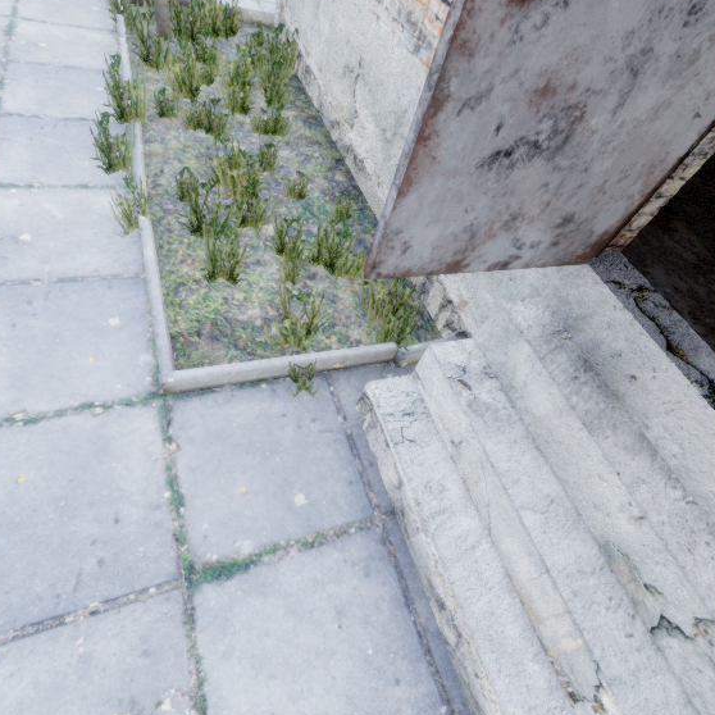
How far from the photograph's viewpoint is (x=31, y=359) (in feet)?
7.55

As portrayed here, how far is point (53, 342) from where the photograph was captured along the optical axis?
239 cm

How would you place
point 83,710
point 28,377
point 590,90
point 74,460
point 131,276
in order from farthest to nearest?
point 131,276, point 28,377, point 74,460, point 83,710, point 590,90

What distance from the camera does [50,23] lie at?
461cm

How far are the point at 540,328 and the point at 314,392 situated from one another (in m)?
1.32

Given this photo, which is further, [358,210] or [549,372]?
[358,210]

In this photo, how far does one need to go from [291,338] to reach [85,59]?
4.13m

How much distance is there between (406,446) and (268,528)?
0.83 m

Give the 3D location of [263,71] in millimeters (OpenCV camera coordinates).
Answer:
(-1075, -3258, 4787)

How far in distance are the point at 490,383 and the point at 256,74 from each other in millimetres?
4984

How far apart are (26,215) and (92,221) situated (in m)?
0.41

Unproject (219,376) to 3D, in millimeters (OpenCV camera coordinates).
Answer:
(-801, 112, 2380)

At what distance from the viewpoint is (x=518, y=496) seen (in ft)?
6.05

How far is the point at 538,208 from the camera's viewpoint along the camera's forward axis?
61.1 inches

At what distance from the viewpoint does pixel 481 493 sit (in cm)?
203

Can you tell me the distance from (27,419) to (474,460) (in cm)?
230

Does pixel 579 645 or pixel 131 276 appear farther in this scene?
pixel 131 276

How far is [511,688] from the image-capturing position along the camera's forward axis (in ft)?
5.40

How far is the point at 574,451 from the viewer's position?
72.7 inches

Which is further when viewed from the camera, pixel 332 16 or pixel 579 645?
pixel 332 16

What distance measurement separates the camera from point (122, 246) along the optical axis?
9.70ft

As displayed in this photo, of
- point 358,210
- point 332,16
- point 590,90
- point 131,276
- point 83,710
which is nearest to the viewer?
point 590,90

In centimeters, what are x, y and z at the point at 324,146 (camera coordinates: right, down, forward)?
(-35, -225, 447)
